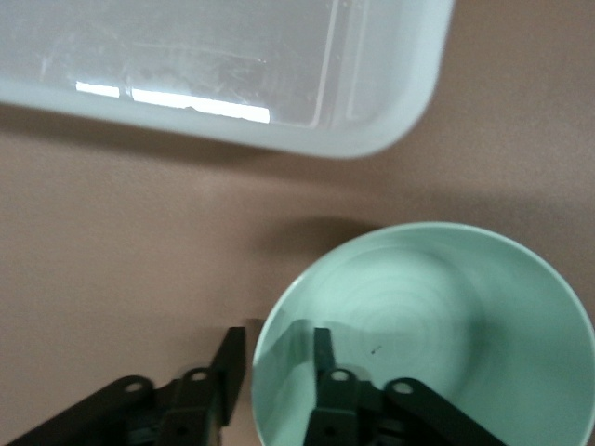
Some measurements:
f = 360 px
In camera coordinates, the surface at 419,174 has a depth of 0.16 metres.
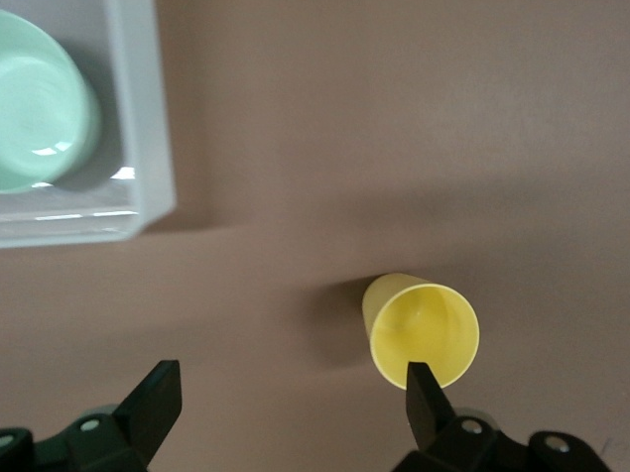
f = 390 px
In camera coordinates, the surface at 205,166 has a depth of 0.32 metres.
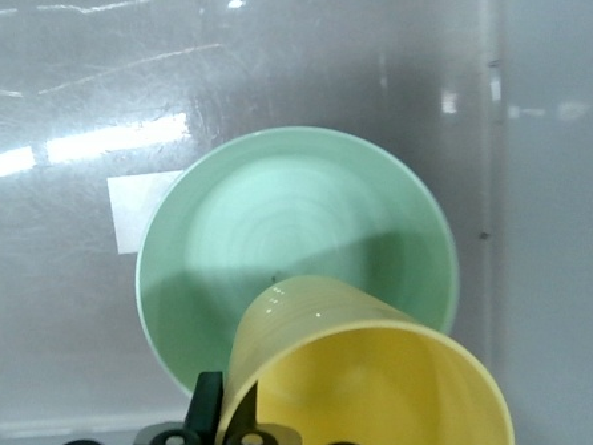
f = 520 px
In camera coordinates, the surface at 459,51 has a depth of 0.23 metres.
